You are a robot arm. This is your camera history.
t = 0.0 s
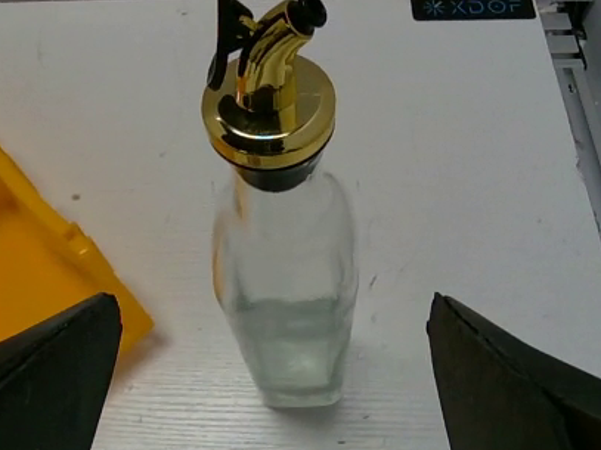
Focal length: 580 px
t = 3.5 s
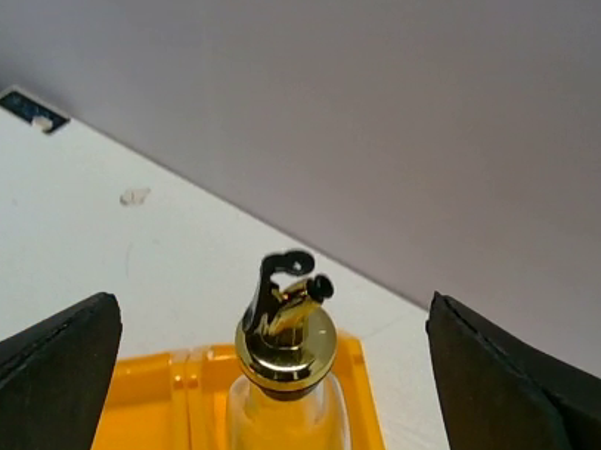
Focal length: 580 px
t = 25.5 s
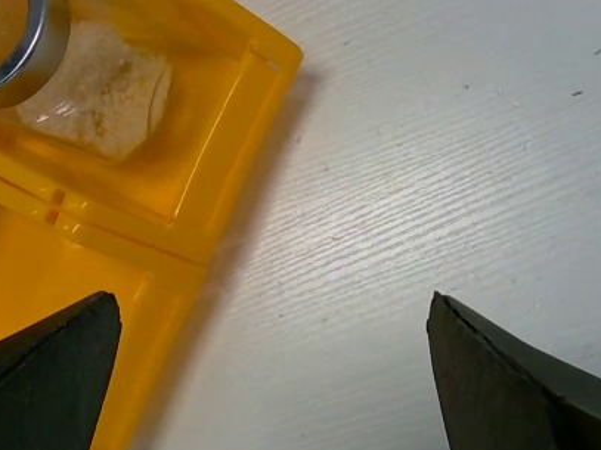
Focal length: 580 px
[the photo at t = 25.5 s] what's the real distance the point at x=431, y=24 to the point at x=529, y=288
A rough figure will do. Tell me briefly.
~6 inches
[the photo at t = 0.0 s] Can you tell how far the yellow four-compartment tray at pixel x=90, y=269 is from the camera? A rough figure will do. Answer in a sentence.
I'd say 13 inches.
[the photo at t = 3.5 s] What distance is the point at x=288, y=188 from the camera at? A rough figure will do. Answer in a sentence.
That's 21 inches.
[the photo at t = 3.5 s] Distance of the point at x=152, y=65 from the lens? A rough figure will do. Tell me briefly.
21 inches or so.
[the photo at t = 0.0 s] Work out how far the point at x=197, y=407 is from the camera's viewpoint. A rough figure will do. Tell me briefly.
Somewhere near 14 inches.
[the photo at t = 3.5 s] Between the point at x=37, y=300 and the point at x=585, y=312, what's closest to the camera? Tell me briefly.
The point at x=585, y=312, by the look of it.
